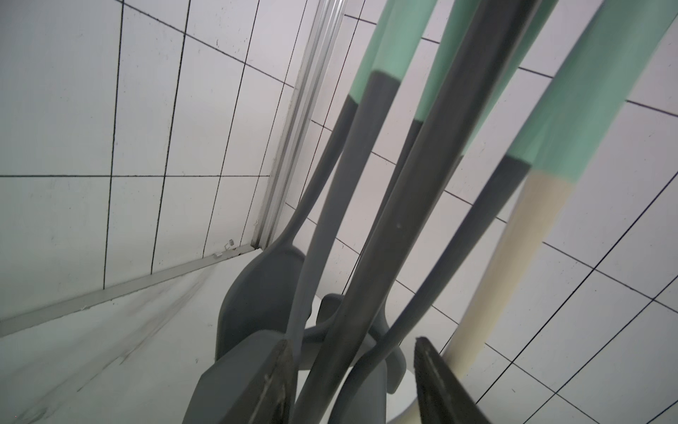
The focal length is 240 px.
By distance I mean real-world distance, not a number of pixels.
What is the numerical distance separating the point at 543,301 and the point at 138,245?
56.4 cm

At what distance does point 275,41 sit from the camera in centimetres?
36.7

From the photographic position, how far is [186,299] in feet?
1.02

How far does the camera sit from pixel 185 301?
310 millimetres

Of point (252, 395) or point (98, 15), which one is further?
point (98, 15)

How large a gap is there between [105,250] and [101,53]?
0.21 meters

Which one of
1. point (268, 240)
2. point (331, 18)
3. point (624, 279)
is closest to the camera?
point (624, 279)

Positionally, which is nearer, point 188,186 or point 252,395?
point 252,395

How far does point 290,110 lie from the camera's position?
437 millimetres

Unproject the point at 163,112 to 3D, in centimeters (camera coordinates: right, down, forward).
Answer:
(-22.5, -11.4, 28.4)

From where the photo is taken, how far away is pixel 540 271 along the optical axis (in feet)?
1.04

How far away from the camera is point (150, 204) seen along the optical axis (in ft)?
1.06

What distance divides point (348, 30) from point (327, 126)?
0.14 m

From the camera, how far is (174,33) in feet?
0.85

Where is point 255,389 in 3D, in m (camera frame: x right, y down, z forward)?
(-0.026, 0.044, 0.064)

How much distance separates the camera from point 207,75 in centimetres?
30.7

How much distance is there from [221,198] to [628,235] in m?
0.57

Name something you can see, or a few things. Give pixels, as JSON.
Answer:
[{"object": "pole", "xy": [385, 227]}]
